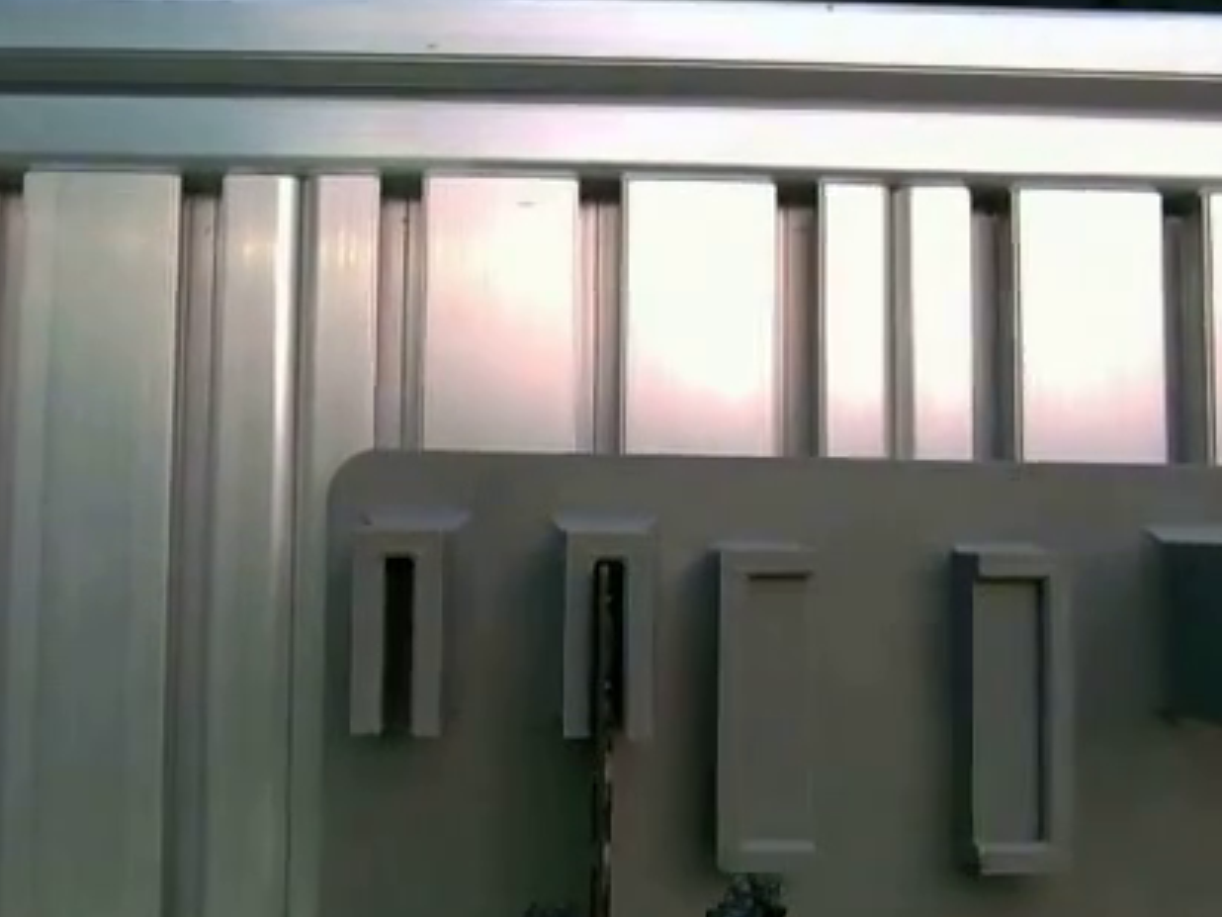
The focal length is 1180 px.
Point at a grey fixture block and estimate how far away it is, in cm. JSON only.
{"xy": [1015, 716], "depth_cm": 21.6}
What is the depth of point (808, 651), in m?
0.217
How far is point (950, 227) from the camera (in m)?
0.237
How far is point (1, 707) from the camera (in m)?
0.225
